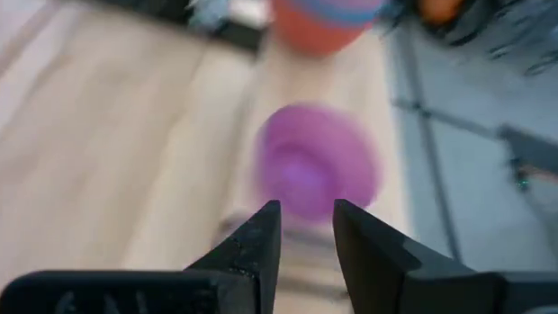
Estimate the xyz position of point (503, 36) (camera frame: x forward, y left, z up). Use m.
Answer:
(3.227, -2.479, 1.331)

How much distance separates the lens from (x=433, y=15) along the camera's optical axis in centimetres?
265.9

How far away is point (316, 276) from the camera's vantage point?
1.303 ft

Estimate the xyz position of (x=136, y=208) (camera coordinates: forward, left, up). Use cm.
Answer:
(37.1, 18.3, -6.6)

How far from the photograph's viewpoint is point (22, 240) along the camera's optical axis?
315mm

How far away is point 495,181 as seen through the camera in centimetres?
193.4

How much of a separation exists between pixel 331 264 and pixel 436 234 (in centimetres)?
156.2

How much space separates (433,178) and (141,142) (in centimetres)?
177.1

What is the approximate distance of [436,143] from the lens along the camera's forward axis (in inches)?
76.95

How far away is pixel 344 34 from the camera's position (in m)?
0.343

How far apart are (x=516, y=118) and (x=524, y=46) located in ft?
4.702

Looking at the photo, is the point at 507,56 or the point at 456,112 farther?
the point at 507,56

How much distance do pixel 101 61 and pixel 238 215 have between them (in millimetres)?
385

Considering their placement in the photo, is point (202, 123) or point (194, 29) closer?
point (202, 123)

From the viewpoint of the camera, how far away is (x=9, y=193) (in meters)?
0.334

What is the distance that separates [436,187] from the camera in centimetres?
173.9

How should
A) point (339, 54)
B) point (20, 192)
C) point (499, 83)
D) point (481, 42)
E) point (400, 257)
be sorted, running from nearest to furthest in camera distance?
point (400, 257) → point (20, 192) → point (339, 54) → point (499, 83) → point (481, 42)
